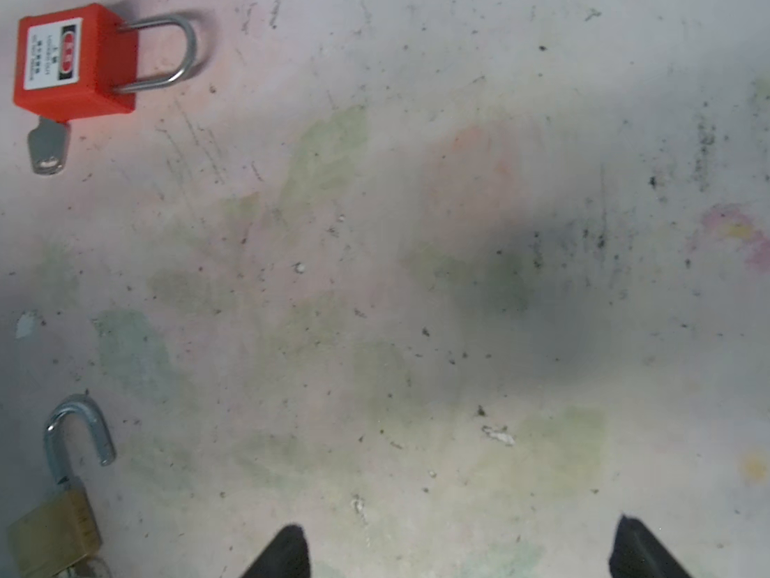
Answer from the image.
Q: Which sideways direction, left or right, would not bring the gripper nearer to the brass padlock at (55, 535) as the camera sees it?
A: right
Q: Measuring x from the photo's centre, increasing to the right, is the brass padlock at (55, 535)'s horizontal error positive or negative?
A: negative
